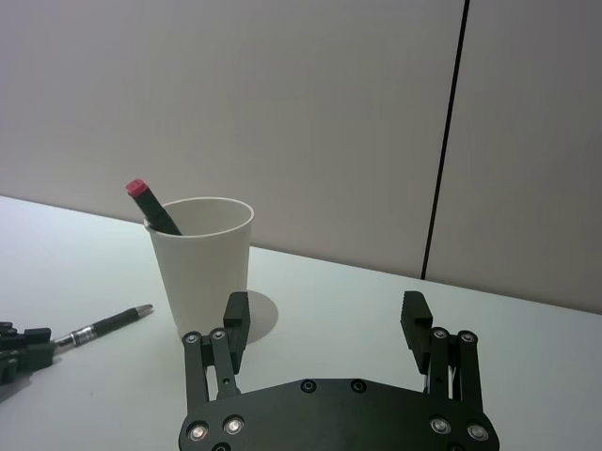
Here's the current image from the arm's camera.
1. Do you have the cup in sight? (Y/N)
Y.
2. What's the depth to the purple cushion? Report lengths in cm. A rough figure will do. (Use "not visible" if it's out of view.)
not visible
